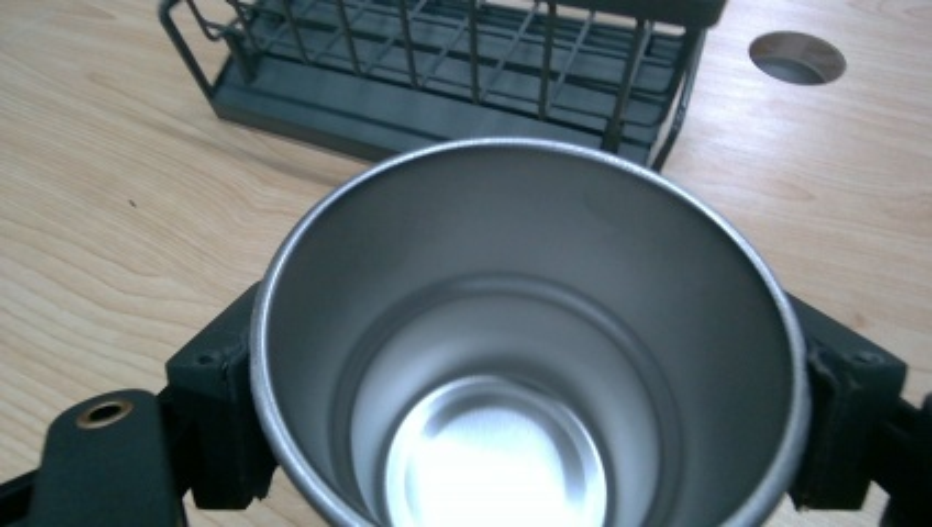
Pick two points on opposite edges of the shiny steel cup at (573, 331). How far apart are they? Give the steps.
True span: about 7.9 cm
Edge pixels: (253, 334), (798, 330)
Span in pixels = sqrt((798 - 253)^2 + (334 - 330)^2) = 545 px
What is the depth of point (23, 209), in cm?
23.8
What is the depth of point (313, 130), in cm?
24.0
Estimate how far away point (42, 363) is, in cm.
19.2
